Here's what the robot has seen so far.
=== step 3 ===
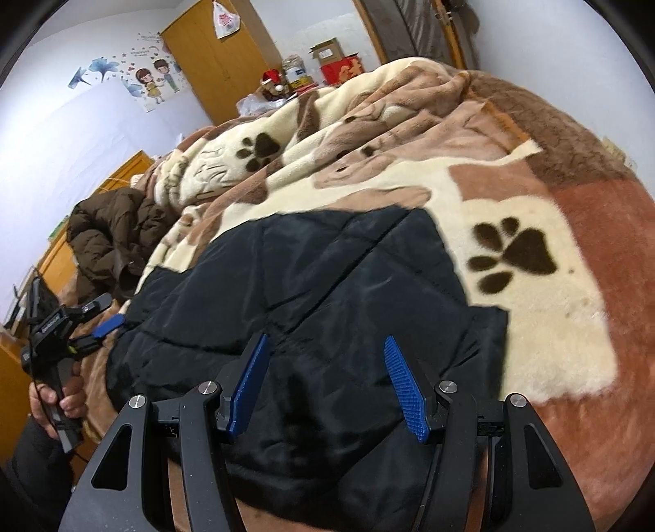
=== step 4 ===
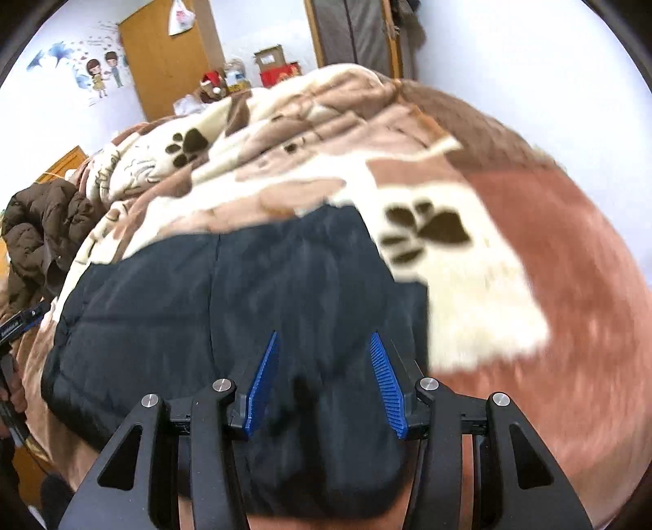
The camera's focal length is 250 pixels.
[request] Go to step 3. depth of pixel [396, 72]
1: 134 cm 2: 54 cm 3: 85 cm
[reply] 2
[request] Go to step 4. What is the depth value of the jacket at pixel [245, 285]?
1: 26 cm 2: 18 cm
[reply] 2
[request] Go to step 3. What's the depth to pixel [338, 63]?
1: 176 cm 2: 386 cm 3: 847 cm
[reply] 1
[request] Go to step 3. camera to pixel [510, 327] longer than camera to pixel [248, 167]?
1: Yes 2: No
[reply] 2
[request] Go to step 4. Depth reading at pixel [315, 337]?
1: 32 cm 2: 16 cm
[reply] 2
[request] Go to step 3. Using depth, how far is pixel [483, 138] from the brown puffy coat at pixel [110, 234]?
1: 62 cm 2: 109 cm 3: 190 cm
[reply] 2
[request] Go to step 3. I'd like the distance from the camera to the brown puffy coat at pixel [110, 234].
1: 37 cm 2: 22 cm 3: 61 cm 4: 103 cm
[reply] 3
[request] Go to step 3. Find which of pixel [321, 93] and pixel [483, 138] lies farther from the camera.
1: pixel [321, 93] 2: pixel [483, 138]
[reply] 1
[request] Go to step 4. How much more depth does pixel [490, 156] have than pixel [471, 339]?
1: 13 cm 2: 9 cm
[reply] 1
